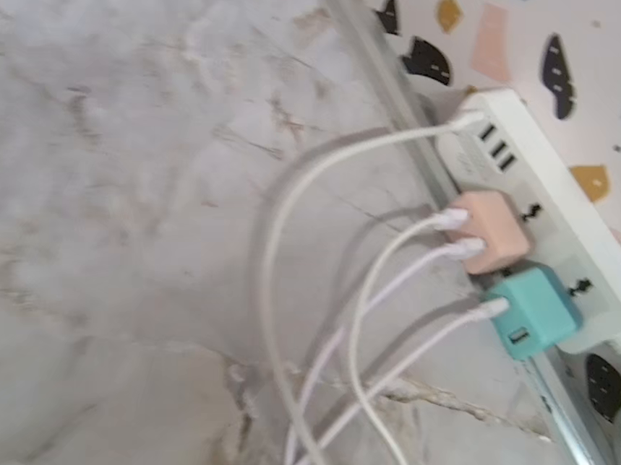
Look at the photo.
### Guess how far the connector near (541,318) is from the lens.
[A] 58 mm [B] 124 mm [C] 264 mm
C

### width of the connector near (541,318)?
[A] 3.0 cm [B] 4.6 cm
B

